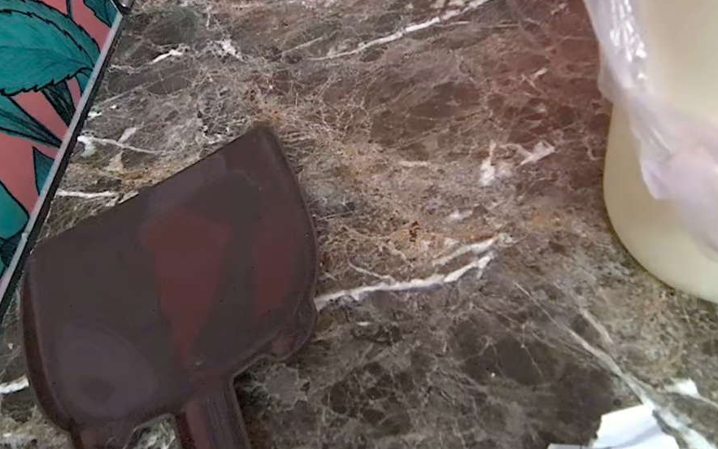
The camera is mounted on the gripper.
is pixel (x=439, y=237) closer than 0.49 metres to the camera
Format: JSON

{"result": true}

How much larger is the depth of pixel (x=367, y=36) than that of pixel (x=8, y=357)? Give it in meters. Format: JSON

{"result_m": 0.066}

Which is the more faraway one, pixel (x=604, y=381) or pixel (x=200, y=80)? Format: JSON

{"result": "pixel (x=200, y=80)"}

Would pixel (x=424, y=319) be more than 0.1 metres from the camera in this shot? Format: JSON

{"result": true}

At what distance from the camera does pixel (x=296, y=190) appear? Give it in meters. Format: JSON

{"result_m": 0.312}

